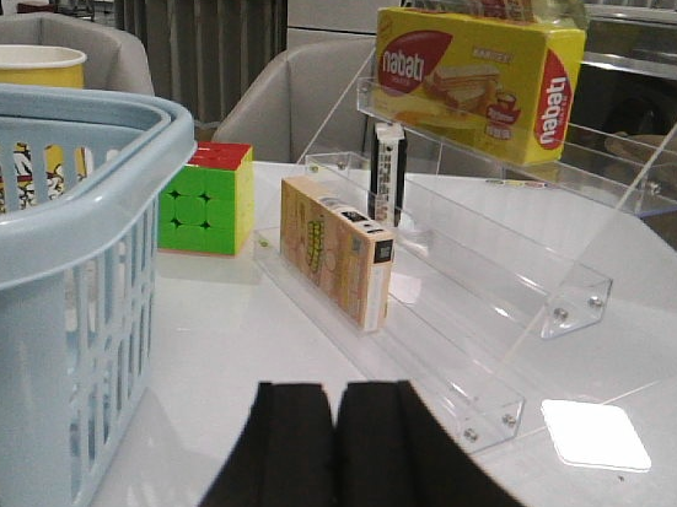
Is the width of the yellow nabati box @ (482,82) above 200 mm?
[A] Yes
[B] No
[B] No
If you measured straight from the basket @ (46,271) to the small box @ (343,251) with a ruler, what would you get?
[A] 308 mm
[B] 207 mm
[A] 308 mm
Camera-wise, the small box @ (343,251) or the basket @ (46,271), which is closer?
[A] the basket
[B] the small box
[A] the basket
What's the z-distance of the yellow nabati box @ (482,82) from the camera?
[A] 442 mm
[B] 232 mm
[A] 442 mm
